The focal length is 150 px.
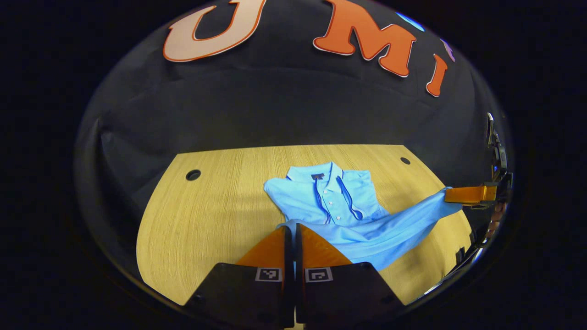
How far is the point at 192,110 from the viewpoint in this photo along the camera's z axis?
340mm

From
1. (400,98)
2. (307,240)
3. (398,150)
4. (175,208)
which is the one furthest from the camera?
(398,150)

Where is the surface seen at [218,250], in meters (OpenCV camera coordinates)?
(-0.157, 0.195, 0.235)

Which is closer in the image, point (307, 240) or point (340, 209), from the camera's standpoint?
point (307, 240)

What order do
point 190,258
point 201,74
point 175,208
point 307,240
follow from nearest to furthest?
1. point 307,240
2. point 190,258
3. point 201,74
4. point 175,208

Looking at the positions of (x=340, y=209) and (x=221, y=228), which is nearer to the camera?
(x=221, y=228)

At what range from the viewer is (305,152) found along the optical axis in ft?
1.777

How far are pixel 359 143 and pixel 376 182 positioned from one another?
0.243 m

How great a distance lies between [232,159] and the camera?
49.0cm

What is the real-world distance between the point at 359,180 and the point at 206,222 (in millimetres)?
439

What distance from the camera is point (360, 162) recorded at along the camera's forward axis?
0.507 m

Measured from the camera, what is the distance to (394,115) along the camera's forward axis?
1.460 ft

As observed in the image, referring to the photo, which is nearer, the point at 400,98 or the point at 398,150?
the point at 400,98

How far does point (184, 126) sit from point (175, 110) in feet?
0.254

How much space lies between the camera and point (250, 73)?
29.0 centimetres

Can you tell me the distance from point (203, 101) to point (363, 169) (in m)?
0.579

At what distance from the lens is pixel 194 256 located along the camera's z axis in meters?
0.207

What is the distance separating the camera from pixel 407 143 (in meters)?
0.605

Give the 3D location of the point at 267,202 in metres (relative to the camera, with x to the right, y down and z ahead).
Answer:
(-0.063, 0.097, 0.355)

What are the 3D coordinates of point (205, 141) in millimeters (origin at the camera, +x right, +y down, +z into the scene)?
(-318, -113, 462)

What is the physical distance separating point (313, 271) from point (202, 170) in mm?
493

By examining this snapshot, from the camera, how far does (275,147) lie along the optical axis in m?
0.552

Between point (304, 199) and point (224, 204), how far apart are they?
0.673 ft
